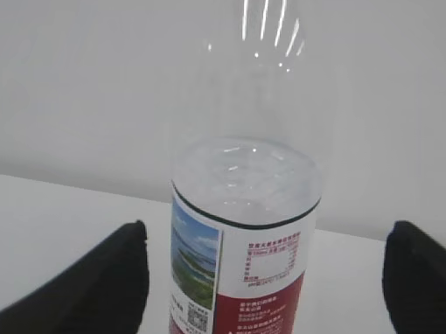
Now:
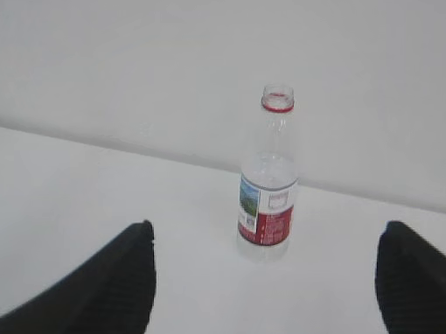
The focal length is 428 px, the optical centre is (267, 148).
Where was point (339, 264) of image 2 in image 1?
out of view
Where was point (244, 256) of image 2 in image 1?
out of view
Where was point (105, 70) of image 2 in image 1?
out of view
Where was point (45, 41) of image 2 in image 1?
out of view
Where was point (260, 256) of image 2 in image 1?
out of view
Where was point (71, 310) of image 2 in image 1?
on the gripper
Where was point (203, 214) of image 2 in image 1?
hidden
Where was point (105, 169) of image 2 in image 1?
out of view
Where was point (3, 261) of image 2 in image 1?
out of view
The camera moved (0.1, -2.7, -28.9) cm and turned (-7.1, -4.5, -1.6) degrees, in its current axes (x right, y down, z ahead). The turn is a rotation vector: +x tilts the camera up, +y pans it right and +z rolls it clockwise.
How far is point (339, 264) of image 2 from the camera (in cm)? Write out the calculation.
Same point in image 1: out of view, so can't triangulate
Depth by eye ≈ 49.9 cm
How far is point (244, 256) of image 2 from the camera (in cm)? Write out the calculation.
Same point in image 1: out of view, so can't triangulate
Depth by eye ≈ 49.3 cm
